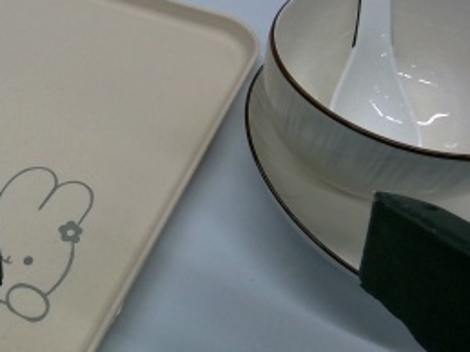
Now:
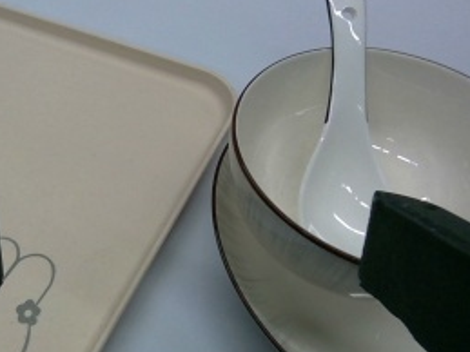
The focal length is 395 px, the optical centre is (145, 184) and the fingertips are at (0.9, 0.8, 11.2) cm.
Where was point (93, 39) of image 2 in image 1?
out of view
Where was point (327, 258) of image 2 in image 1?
[368, 150]
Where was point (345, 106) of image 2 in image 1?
[371, 34]
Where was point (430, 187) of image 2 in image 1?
[451, 107]
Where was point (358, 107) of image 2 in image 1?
[383, 36]
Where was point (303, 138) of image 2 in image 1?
[332, 63]
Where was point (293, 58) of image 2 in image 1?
out of view
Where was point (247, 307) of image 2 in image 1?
[291, 215]
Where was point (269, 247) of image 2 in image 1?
[307, 155]
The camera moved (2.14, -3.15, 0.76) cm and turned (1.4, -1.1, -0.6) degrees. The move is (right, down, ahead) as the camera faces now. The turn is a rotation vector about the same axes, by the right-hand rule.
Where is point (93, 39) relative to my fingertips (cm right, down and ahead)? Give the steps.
Same point in image 1: out of view, so can't triangulate
Estimated depth ≈ 28.8 cm
Right of the camera = (x − centre x) × depth / focal length = (93 − 145) × 28.8 / 395 = -3.8 cm
Down from the camera = (y − centre y) × depth / focal length = (39 − 184) × 28.8 / 395 = -10.6 cm
From the fingertips = (right, down, depth) − fingertips = (-3.8, -10.6, 28.8) − (0.9, 0.8, 11.2) = (-4.7, -11.4, 17.6) cm
If I closed now, would that point be between the fingertips? no
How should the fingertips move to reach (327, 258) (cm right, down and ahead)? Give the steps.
Same point in image 1: (368, 150)
Lens distortion: small
Without the rotation = (368, 150) rotated by (-1.4, 1.1, 0.6) degrees = (378, 162)
Parallax in y = 162 − 258 = -96 px
Pixels from centre = 162 − 184 = -22 px
Depth = (focal length × move down − pixels from centre × move ahead) / parallax = (395 × (-3.15) − (-22) × 0.76) / (-96) = (-1244.25 − (-16.72)) / (-96) = -1227.53 / (-96) = 12.8 cm
Right of the camera = (x − centre x) × depth / focal length = (327 − 145) × 12.8 / 395 = 5.9 cm
Down from the camera = (y − centre y) × depth / focal length = (258 − 184) × 12.8 / 395 = 2.4 cm
From the fingertips = (right, down, depth) − fingertips = (5.9, 2.4, 12.8) − (0.9, 0.8, 11.2) = (5.0, 1.6, 1.6) cm
If I closed now, would that point be between the fingertips? no
